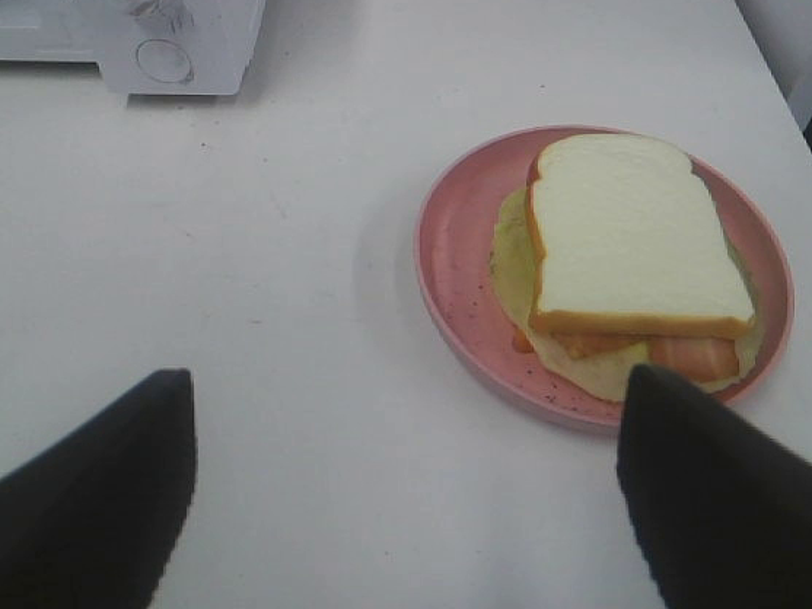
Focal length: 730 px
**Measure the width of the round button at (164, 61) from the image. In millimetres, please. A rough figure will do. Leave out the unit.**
35

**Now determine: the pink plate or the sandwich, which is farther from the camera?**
pink plate

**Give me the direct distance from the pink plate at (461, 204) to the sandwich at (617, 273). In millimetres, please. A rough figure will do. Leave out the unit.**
116

